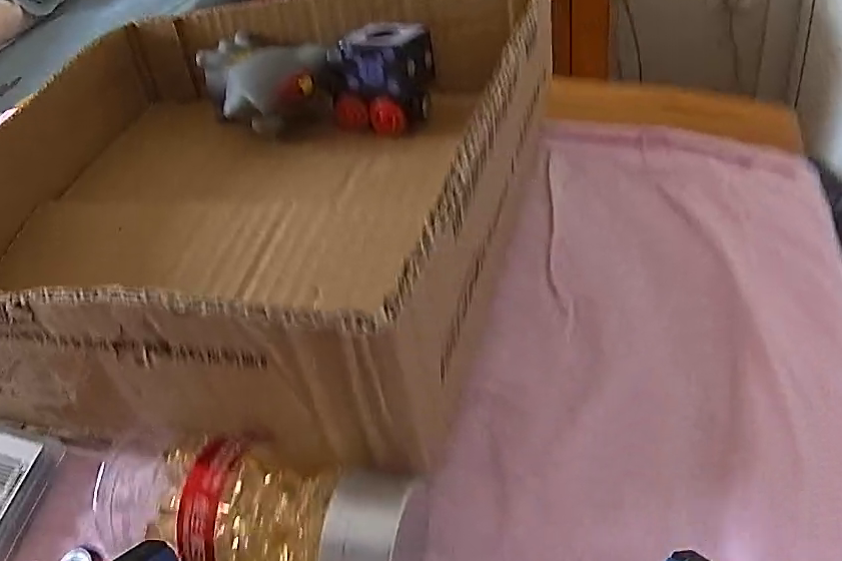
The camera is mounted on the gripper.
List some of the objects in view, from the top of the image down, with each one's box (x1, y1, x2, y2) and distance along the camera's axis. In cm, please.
- blue toy train: [333, 22, 436, 136]; 33.0 cm
- gray toy figure: [196, 32, 333, 137]; 34.2 cm

